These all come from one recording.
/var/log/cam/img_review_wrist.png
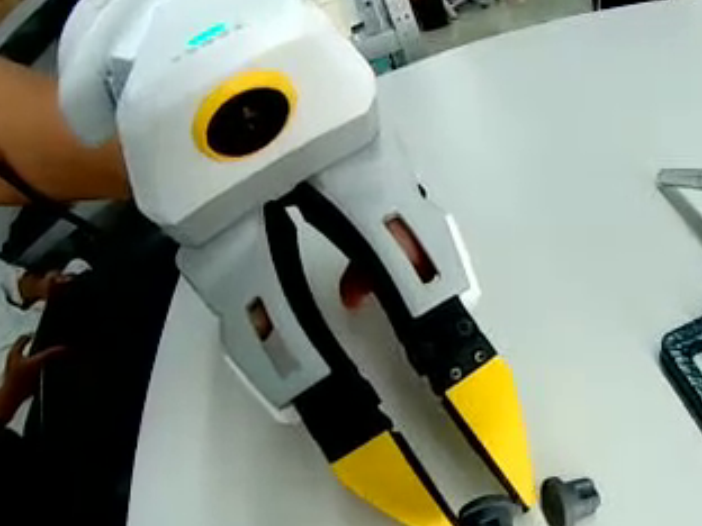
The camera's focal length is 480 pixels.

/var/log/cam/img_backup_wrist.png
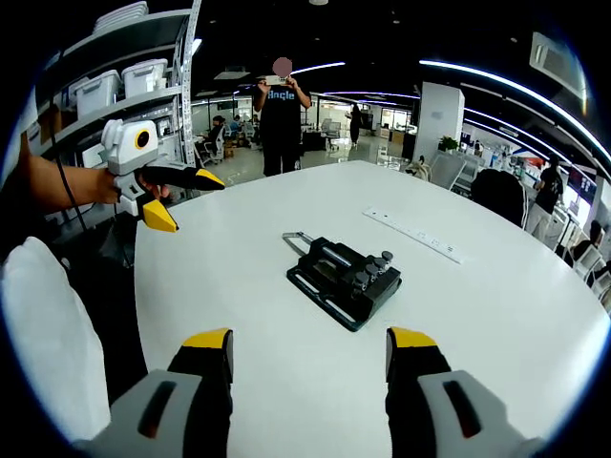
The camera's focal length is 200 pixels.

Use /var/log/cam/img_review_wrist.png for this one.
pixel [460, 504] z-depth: 14.5 cm
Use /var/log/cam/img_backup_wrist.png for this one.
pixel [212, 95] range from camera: 439.0 cm
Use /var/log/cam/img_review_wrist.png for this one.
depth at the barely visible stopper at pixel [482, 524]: 12.1 cm
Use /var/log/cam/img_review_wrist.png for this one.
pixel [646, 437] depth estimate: 13.0 cm
